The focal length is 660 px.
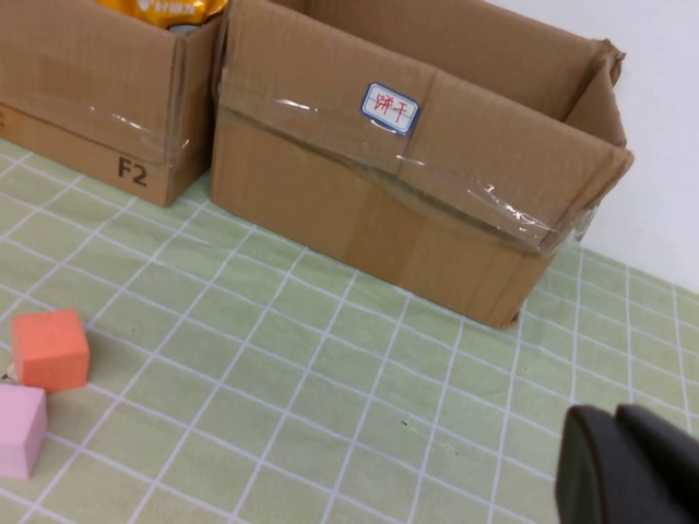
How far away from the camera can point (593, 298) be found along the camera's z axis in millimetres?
626

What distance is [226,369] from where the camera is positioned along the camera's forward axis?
450mm

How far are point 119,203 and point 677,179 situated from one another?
499 millimetres

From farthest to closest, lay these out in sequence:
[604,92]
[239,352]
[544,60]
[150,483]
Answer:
[544,60]
[604,92]
[239,352]
[150,483]

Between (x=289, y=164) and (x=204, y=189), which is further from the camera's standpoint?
(x=204, y=189)

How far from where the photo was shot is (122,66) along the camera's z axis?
1.573 feet

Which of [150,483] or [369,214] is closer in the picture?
[150,483]

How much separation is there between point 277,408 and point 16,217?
0.25 meters

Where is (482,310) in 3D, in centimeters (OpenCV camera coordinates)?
(11.0, 2.8, 54.4)

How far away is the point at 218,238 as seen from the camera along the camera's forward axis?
543mm

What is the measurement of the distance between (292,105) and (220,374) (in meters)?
0.20

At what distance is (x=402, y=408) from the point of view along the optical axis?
46.7 cm

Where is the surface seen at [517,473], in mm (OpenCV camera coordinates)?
(115, 134, 453)

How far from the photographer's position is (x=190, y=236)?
53.6 centimetres

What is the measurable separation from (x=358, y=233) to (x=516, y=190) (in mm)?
135

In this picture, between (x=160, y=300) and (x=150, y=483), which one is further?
(x=160, y=300)

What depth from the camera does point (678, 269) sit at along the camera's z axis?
67.2cm

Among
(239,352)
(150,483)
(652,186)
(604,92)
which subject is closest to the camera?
(150,483)

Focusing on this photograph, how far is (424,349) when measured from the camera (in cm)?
51.5

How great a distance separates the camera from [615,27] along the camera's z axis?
1.858ft

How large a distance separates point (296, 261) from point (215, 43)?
179mm

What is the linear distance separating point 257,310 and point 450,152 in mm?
182

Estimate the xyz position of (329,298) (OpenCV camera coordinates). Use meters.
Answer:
(-0.015, 0.017, 0.527)
